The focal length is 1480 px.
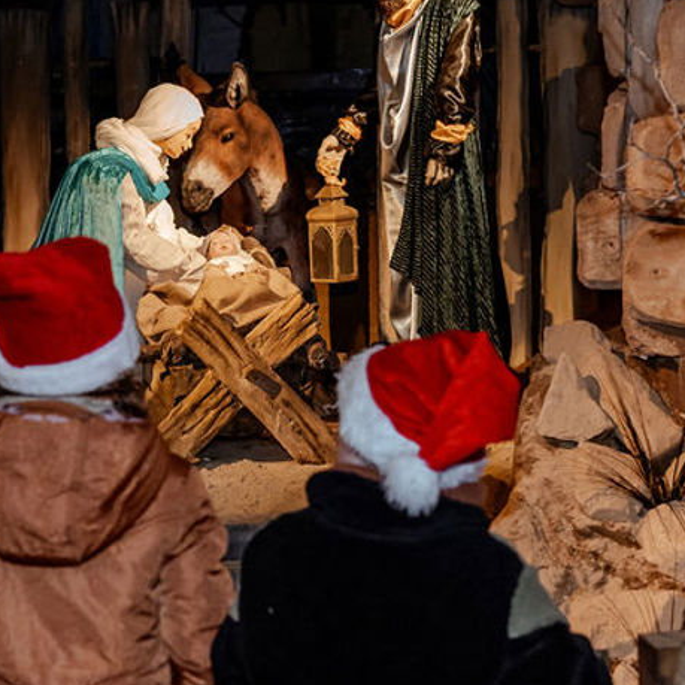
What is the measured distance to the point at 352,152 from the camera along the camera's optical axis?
938cm

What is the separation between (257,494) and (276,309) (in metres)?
0.99

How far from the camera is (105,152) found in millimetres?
6838

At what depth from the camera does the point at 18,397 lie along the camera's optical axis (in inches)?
103

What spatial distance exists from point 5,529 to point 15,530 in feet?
0.06

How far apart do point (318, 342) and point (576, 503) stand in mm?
2153

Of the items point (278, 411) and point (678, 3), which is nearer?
point (678, 3)

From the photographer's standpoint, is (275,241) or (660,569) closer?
(660,569)

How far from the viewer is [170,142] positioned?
7.10m

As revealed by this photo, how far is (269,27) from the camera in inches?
447

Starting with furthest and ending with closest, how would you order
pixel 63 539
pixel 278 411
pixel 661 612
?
pixel 278 411 > pixel 661 612 > pixel 63 539

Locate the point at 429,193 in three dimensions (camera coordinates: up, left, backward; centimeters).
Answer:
(73, -42, -728)

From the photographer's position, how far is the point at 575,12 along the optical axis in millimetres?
8468

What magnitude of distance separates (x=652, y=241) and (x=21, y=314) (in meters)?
3.31

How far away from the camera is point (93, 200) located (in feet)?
22.0

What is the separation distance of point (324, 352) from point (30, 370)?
4418mm

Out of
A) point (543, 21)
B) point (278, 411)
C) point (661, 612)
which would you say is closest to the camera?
point (661, 612)

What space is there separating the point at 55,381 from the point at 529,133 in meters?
6.47

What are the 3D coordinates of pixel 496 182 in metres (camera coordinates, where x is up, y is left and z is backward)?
(0.94, -0.91, -8.81)

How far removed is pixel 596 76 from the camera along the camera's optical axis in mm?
8396

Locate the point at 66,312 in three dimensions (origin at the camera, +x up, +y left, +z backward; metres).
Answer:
(0.05, 0.49, -2.60)

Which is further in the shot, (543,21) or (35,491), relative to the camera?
(543,21)

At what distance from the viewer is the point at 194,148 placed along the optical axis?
779 cm
